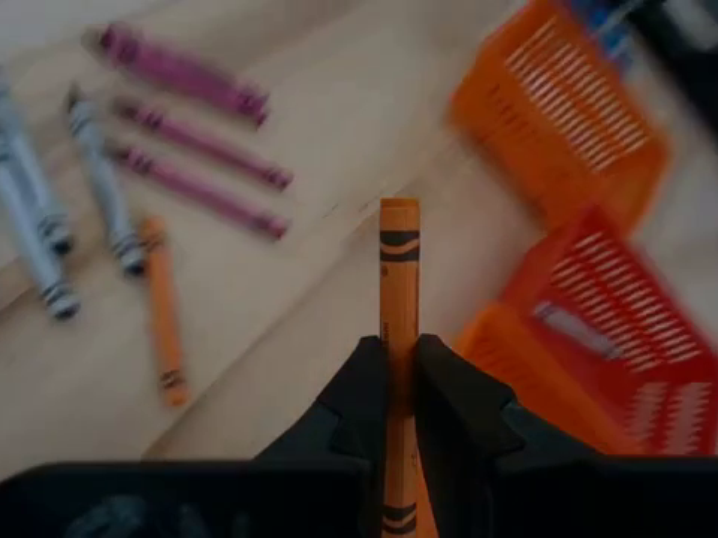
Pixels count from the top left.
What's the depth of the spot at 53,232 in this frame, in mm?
It's roughly 200 millimeters from the lens.
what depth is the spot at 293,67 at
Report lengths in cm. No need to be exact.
Approximately 29 centimeters.
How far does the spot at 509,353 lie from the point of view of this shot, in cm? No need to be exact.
24 centimeters, roughly.
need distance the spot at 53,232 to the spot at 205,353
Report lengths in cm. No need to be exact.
I'd say 8 centimeters.
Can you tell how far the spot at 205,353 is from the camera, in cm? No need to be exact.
Around 22 centimeters.
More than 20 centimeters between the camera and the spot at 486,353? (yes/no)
yes
